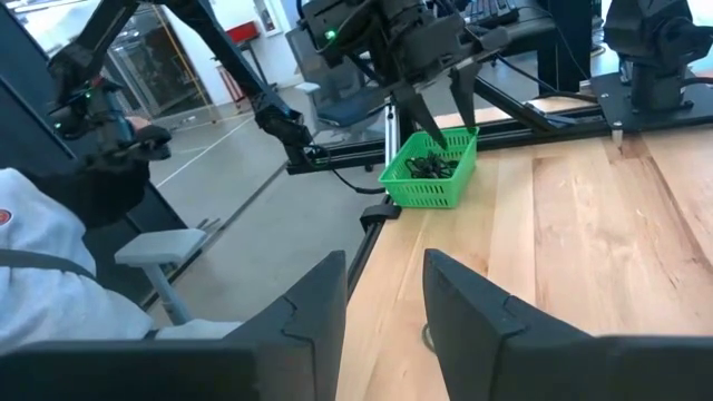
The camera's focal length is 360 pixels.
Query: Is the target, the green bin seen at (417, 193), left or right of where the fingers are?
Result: Right.
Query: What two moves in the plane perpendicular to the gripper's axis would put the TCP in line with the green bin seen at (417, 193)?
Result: Right: 78 millimetres; down: 110 millimetres.
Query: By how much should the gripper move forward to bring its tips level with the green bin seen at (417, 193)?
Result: 384 millimetres.
